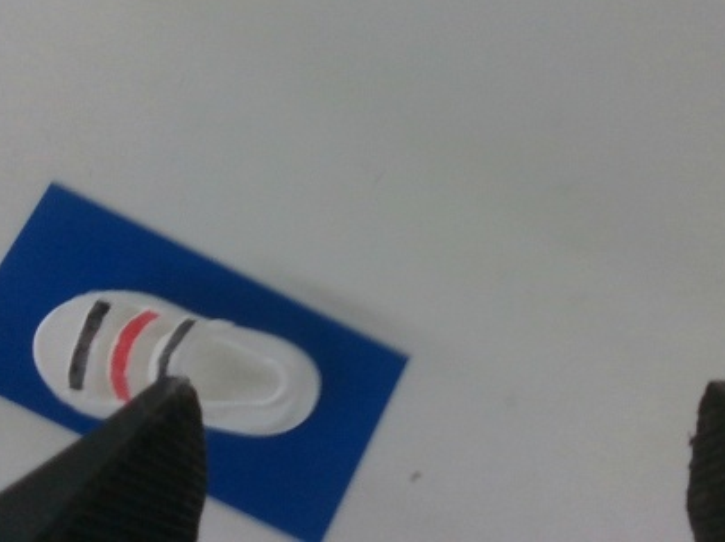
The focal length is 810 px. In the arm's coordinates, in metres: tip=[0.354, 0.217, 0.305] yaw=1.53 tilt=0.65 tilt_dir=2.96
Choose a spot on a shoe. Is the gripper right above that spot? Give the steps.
Shoe: pixel (165, 360)
Spot straight below the gripper: (355, 454)
Gap right in the image ≈ -0.091 m
Gap up in the image ≈ 0.040 m
Image right, in the arm's axes = (cos(yaw), sin(yaw)) = (cos(1.53), sin(1.53)) = (0.041, 0.999)
Image up, in the arm's axes = (-sin(yaw), cos(yaw)) = (-0.999, 0.041)
Move = gap right * image right + gap up * image up = -0.091 * (0.041, 0.999) + 0.040 * (-0.999, 0.041) = (-0.044, -0.089) m
Goal = tip + move = (0.354, 0.217) + (-0.044, -0.089) = (0.310, 0.128) m
Distance to move = sqrt((-0.044)^2 + (-0.089)^2) = 0.099 m
Lined up (within 0.02 m)? 0.099 >= 0.02, so no
